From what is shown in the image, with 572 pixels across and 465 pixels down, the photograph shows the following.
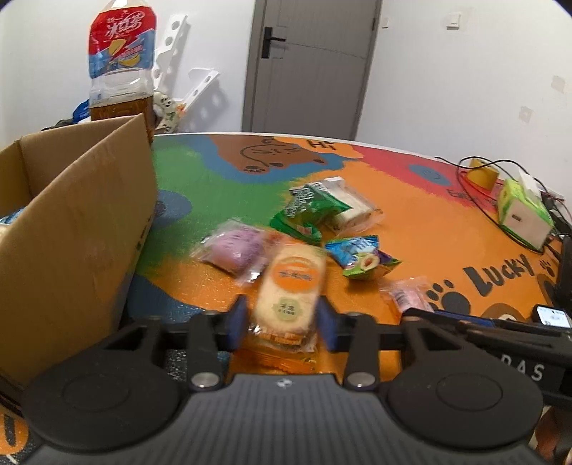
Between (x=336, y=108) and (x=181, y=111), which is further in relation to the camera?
(x=336, y=108)

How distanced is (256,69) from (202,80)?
0.364 metres

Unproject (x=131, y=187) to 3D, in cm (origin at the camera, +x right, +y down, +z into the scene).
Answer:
(-9.9, -3.4, 15.1)

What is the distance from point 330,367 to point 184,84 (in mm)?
1845

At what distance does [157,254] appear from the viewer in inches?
7.70

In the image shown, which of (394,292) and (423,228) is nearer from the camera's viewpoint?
(394,292)

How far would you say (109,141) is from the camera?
117mm

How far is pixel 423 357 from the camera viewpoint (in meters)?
0.065

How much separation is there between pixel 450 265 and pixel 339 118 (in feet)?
6.012

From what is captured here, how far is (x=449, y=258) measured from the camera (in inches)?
9.43

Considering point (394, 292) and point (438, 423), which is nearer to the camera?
point (438, 423)

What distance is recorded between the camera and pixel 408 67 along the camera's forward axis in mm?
1164

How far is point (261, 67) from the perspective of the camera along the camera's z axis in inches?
58.77

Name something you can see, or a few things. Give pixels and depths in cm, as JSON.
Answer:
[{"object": "colourful worktop", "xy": [429, 229], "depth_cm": 28.0}, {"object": "cardboard box", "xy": [82, 222], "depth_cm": 9.3}]

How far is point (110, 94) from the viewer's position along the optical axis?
276 millimetres

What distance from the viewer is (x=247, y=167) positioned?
13.55 inches

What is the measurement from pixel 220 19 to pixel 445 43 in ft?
4.353

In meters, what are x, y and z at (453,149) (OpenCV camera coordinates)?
(0.761, -0.401, 0.963)
